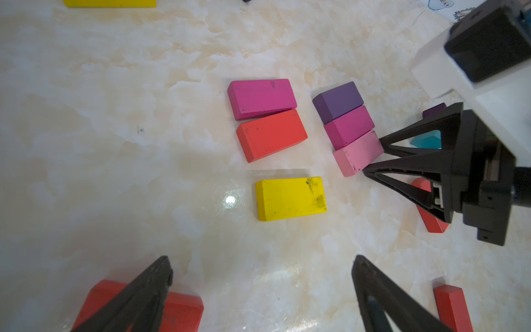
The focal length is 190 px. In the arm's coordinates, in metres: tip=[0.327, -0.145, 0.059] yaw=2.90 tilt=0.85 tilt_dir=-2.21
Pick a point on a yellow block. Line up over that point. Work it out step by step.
Yellow block: pixel (286, 197)
Going straight down, the gripper lands at: (236, 252)
Error right in the picture ≈ 0.036 m
Error up in the picture ≈ 0.039 m
Picture right, in the arm's axes = (cos(yaw), sin(yaw)) = (cos(2.90), sin(2.90)) = (-0.971, 0.239)
Picture up, in the arm's axes = (-sin(yaw), cos(yaw)) = (-0.239, -0.971)
Move = error right × picture right + error up × picture up = 0.036 × (-0.971, 0.239) + 0.039 × (-0.239, -0.971) = (-0.044, -0.029) m
Target = tip + move = (0.327, -0.145) + (-0.044, -0.029) = (0.283, -0.174) m
Distance to move = √((-0.044)² + (-0.029)²) = 0.053 m
Already lined up (within 0.02 m)? 0.053 ≥ 0.02, so no
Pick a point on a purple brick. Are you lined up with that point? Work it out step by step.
Purple brick: pixel (338, 100)
Going straight down, the gripper lands at: (236, 252)
Error right in the picture ≈ 0.103 m
Error up in the picture ≈ 0.139 m
Picture right, in the arm's axes = (cos(yaw), sin(yaw)) = (cos(2.90), sin(2.90)) = (-0.971, 0.239)
Picture up, in the arm's axes = (-sin(yaw), cos(yaw)) = (-0.239, -0.971)
Move = error right × picture right + error up × picture up = 0.103 × (-0.971, 0.239) + 0.139 × (-0.239, -0.971) = (-0.133, -0.110) m
Target = tip + move = (0.327, -0.145) + (-0.133, -0.110) = (0.194, -0.255) m
Distance to move = √((-0.133)² + (-0.110)²) = 0.173 m
Lined up (within 0.02 m)? 0.173 ≥ 0.02, so no
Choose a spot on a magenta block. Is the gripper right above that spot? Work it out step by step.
Magenta block: pixel (353, 125)
Going straight down, the gripper lands at: (236, 252)
Error right in the picture ≈ 0.120 m
Error up in the picture ≈ 0.115 m
Picture right, in the arm's axes = (cos(yaw), sin(yaw)) = (cos(2.90), sin(2.90)) = (-0.971, 0.239)
Picture up, in the arm's axes = (-sin(yaw), cos(yaw)) = (-0.239, -0.971)
Move = error right × picture right + error up × picture up = 0.120 × (-0.971, 0.239) + 0.115 × (-0.239, -0.971) = (-0.144, -0.083) m
Target = tip + move = (0.327, -0.145) + (-0.144, -0.083) = (0.183, -0.228) m
Distance to move = √((-0.144)² + (-0.083)²) = 0.166 m
Lined up (within 0.02 m)? 0.166 ≥ 0.02, so no
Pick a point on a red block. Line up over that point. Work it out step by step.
Red block: pixel (450, 301)
Going straight down, the gripper lands at: (236, 252)
Error right in the picture ≈ 0.237 m
Error up in the picture ≈ -0.057 m
Picture right, in the arm's axes = (cos(yaw), sin(yaw)) = (cos(2.90), sin(2.90)) = (-0.971, 0.239)
Picture up, in the arm's axes = (-sin(yaw), cos(yaw)) = (-0.239, -0.971)
Move = error right × picture right + error up × picture up = 0.237 × (-0.971, 0.239) + (-0.057) × (-0.239, -0.971) = (-0.217, 0.112) m
Target = tip + move = (0.327, -0.145) + (-0.217, 0.112) = (0.110, -0.033) m
Distance to move = √((-0.217)² + 0.112²) = 0.244 m
Already lined up (within 0.02 m)? 0.244 ≥ 0.02, so no
